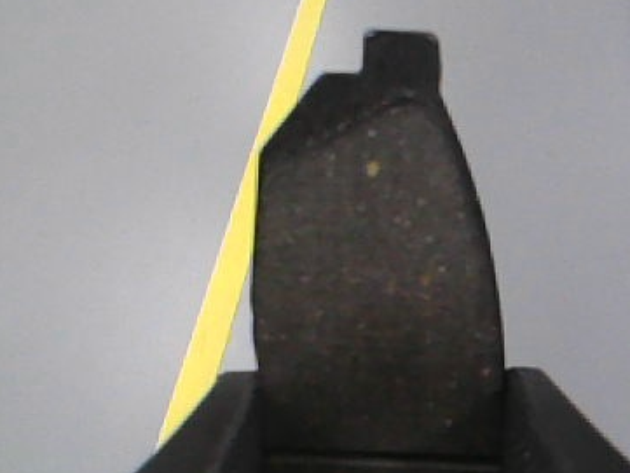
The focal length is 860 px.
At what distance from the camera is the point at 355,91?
11.8 cm

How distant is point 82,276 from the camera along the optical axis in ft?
4.325

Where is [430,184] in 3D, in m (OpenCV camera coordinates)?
(0.015, -0.007, 0.114)

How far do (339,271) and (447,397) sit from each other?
0.023 metres

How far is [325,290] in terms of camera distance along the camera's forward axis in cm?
11.2

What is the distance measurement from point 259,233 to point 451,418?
37mm

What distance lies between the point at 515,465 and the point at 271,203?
0.150 feet

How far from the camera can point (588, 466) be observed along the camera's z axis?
8.8 centimetres

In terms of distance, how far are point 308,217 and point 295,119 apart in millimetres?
17

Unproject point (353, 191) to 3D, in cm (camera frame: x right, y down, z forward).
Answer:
(0.5, -0.6, 11.3)

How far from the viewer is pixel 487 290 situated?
0.113m

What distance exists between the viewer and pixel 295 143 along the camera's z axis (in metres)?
0.115

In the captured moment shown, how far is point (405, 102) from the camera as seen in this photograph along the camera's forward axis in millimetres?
118

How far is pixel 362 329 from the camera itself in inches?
4.36

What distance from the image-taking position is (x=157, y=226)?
1373 mm

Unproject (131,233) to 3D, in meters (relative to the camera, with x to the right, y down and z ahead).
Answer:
(-0.283, -0.006, 1.369)
